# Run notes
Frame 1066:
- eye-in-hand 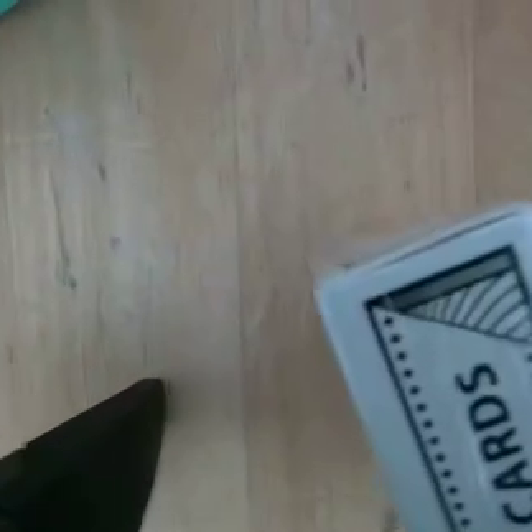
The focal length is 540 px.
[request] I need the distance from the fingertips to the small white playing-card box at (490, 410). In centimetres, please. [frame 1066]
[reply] 5.6cm
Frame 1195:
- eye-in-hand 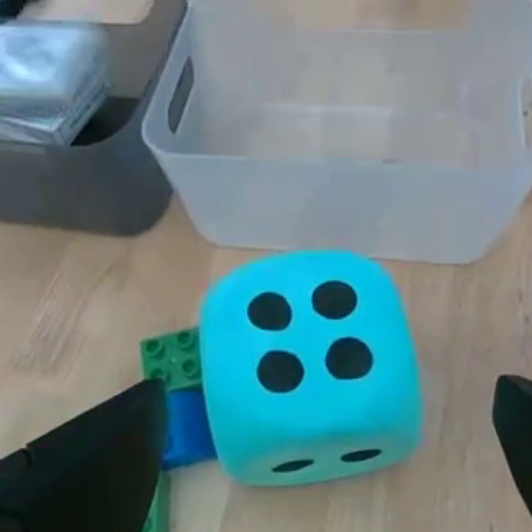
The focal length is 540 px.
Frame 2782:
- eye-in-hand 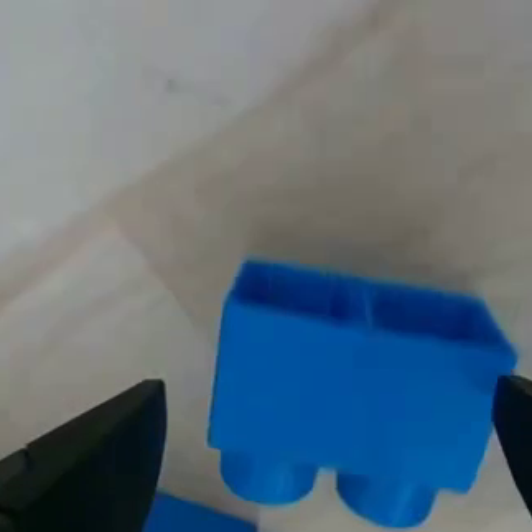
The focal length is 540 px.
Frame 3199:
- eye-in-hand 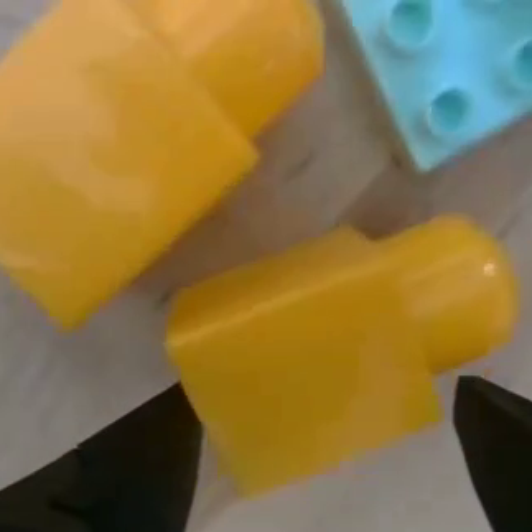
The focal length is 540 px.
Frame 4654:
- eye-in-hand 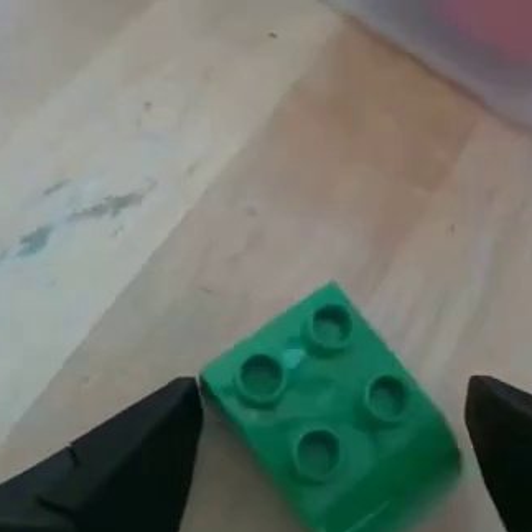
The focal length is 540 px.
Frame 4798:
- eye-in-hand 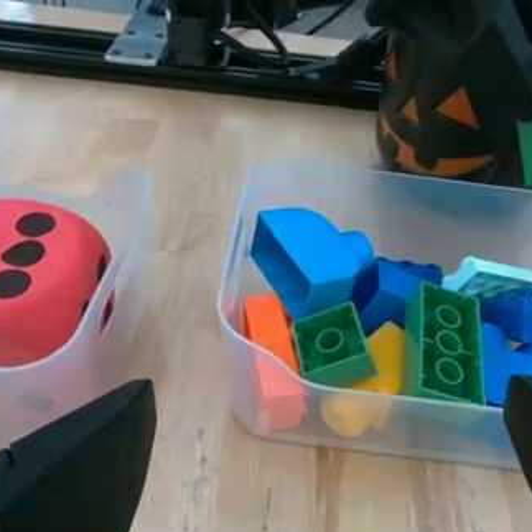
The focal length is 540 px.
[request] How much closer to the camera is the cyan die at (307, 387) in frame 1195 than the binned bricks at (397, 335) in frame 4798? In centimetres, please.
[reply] 8.0cm
